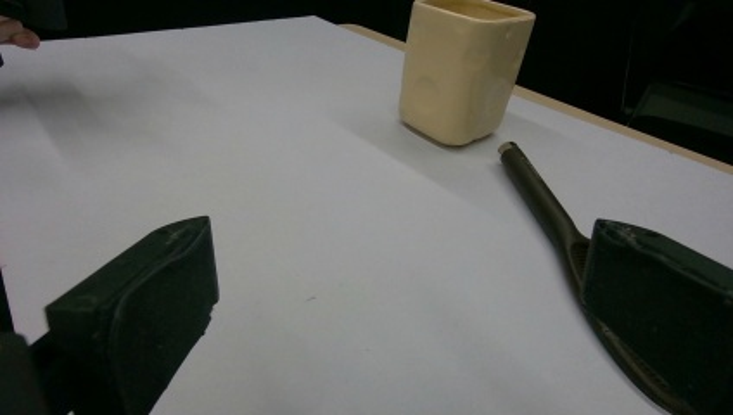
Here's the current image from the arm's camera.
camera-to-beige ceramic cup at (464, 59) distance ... 29.0 cm.
